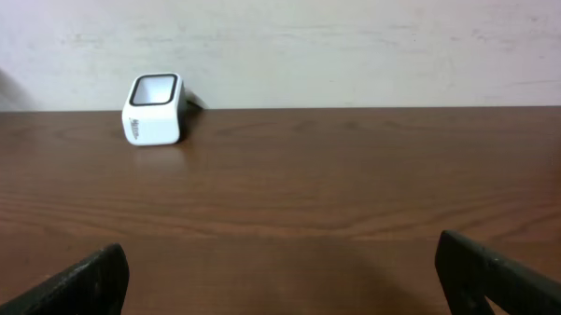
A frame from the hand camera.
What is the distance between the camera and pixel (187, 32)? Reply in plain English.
Seen from the camera, pixel (187, 32) lies at a depth of 52.7 cm.
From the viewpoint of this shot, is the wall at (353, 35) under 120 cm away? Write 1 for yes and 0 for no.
1
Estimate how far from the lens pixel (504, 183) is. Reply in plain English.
From the lens, pixel (504, 183) is about 38.6 cm away.
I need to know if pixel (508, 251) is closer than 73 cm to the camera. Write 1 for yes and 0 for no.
1
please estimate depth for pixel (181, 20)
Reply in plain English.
Pixel (181, 20) appears at a camera distance of 51.8 cm.
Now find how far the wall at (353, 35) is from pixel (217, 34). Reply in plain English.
Pixel (217, 34) and the wall at (353, 35) sit about 23.4 cm from each other.
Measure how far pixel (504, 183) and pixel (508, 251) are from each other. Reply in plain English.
In the real scene, pixel (504, 183) and pixel (508, 251) are separated by 12.5 cm, point to point.
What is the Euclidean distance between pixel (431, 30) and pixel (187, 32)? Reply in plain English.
The distance of pixel (431, 30) from pixel (187, 32) is about 41.7 cm.
